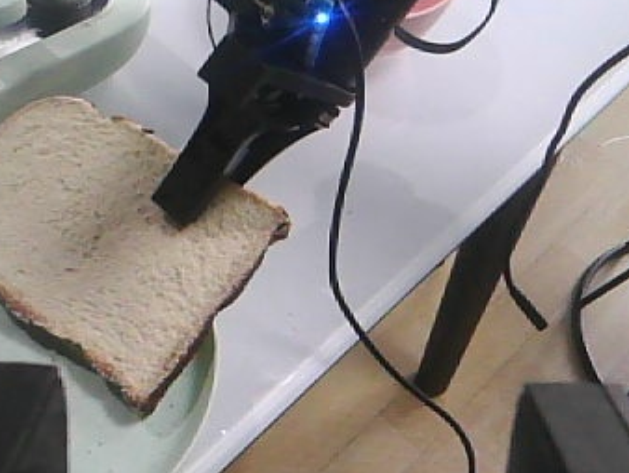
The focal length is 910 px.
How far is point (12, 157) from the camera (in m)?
0.425
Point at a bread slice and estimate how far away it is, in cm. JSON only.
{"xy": [53, 216], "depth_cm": 41.5}
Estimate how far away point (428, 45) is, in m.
0.570
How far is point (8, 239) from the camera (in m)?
0.414
